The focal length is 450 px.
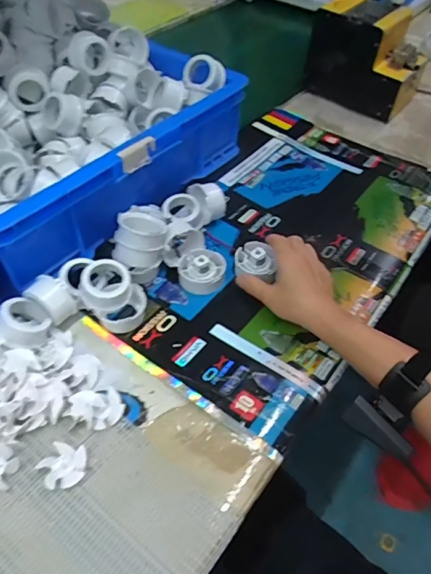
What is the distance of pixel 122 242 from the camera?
0.511 m

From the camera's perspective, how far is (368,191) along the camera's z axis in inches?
25.68

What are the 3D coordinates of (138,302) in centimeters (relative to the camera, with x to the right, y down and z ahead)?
(-8.7, 1.8, 52.0)

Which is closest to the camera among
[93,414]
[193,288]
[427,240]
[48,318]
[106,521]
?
[106,521]

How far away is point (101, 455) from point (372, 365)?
262 millimetres

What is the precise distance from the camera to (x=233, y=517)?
1.238 ft

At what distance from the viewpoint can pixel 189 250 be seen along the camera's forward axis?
1.832 ft

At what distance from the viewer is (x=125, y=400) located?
1.464ft

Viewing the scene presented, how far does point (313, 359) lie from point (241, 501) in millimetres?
159

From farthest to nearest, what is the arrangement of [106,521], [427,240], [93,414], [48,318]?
[427,240] > [48,318] > [93,414] > [106,521]

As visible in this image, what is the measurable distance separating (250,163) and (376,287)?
30.2cm

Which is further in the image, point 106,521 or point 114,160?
point 114,160

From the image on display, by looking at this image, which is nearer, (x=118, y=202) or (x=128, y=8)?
(x=118, y=202)

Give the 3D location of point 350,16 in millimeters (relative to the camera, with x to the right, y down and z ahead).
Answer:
(232, -464, 763)

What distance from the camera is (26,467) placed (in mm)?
403

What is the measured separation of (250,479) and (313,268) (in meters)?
0.221

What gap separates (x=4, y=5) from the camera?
0.617m

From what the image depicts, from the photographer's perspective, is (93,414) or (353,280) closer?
(93,414)

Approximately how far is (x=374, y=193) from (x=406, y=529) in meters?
0.782

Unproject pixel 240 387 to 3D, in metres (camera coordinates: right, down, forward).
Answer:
(0.025, 0.099, 0.451)

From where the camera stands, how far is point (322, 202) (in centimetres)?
64.3

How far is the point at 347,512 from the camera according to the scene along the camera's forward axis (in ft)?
3.387

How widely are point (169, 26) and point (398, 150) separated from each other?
624mm
